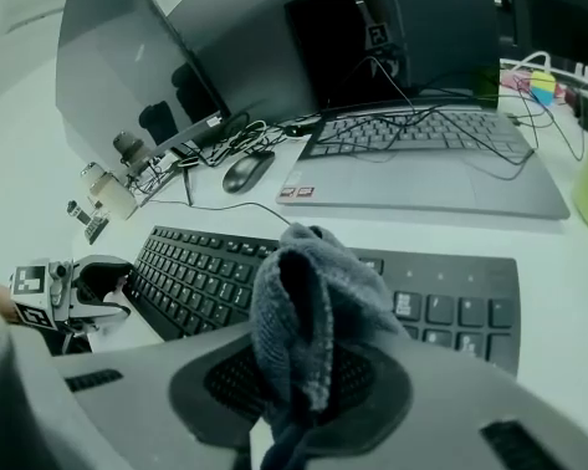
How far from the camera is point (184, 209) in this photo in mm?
339

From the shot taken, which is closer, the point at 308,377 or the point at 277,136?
the point at 308,377

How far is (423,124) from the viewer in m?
0.203

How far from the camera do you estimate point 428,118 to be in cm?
20.6

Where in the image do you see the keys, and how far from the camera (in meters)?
(206, 271), 0.175 meters

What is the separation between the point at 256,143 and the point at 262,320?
1.328 ft

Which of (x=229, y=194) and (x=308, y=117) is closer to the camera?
(x=229, y=194)

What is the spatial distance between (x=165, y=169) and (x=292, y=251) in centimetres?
75.6

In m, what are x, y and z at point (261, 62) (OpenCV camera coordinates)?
(-0.061, -0.325, 0.273)

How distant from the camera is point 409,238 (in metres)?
0.143

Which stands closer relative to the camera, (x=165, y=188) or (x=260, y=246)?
(x=260, y=246)

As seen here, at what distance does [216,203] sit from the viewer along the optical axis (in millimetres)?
298

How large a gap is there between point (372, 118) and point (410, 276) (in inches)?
10.39

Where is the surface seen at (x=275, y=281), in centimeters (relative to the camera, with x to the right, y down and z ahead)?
(-0.7, 1.7, 6.7)

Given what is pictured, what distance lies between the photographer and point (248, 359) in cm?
6.7

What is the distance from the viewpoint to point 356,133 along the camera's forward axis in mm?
245

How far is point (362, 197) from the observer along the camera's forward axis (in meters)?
0.179

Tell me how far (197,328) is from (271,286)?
0.125 metres

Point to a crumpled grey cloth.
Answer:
(312, 297)
